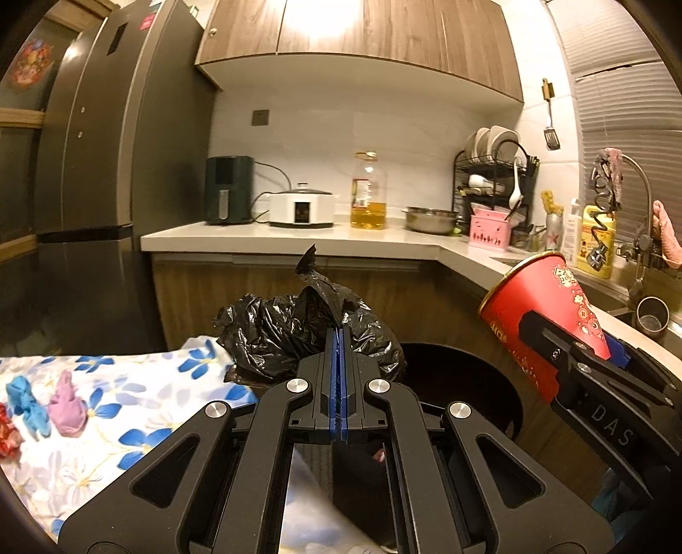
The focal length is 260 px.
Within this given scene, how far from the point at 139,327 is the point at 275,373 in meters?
0.87

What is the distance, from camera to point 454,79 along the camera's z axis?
2.732 feet

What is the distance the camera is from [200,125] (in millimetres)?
986

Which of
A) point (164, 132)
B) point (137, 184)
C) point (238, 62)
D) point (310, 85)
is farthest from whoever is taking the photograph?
point (310, 85)

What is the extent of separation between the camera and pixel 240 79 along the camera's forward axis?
94.8 centimetres

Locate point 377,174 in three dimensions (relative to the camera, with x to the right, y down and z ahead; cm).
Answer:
(16.8, -41.6, 104.9)

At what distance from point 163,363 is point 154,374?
0.04 metres

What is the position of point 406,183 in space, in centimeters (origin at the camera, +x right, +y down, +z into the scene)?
(36.0, -46.1, 127.3)

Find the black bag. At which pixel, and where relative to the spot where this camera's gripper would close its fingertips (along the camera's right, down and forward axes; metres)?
(299,337), offset (-0.020, 0.000, 0.002)

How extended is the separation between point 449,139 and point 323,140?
695 mm

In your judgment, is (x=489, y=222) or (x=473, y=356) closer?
(x=473, y=356)

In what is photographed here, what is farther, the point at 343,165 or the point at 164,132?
the point at 343,165

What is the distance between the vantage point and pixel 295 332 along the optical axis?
0.443 ft

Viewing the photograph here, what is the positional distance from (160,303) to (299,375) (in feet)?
3.08

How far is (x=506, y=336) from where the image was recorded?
5.47 inches

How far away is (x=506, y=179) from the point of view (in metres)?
0.91

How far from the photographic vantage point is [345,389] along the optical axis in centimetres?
8.3

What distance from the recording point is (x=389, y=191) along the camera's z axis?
1.28 m
